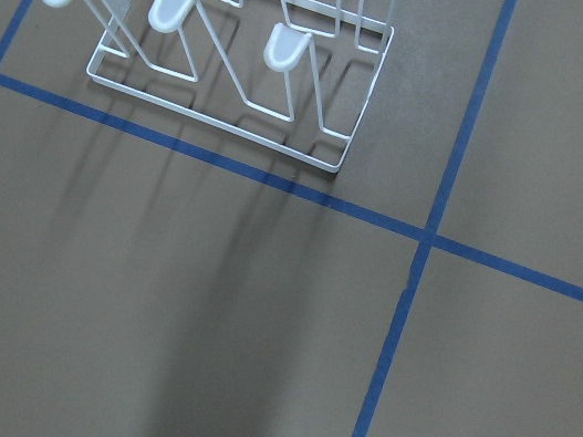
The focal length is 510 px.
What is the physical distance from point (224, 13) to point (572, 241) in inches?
13.38

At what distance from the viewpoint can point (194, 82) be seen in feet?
1.407

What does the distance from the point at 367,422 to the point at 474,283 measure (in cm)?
13.2

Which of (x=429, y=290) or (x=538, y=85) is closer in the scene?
(x=429, y=290)

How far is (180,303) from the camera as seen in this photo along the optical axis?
1.312 ft

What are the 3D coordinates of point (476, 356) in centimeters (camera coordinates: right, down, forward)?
(13.8, 10.4, 38.9)

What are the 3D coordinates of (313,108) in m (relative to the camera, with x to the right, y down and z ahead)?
(0.018, -0.091, 0.423)

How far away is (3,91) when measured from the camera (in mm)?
433

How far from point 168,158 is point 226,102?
2.65 inches

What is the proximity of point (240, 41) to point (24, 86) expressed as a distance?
0.625 ft

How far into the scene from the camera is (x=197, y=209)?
412 millimetres

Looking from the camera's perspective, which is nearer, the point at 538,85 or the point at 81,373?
the point at 81,373

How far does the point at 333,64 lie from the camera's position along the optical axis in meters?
0.429

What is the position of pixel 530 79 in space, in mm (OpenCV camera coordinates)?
(196, -115, 425)

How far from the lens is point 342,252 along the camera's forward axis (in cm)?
40.4

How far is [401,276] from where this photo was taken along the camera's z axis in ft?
1.314

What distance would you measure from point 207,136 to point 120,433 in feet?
0.790

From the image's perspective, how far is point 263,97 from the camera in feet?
1.395

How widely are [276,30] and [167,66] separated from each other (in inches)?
7.66

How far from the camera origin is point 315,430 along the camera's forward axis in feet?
1.255
